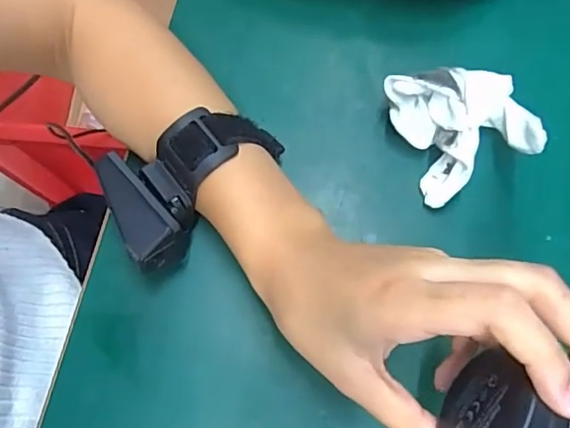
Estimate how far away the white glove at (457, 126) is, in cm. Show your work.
Endpoints: (389, 75), (444, 206)
Physical span ≈ 8.3 cm
Span in the image = √((444 - 389)² + (206 - 75)²) = 142 px
Focal length ≈ 540 px
Depth = focal length × physical span / span in the image = 540 × 8.3 / 142 = 31.6 cm
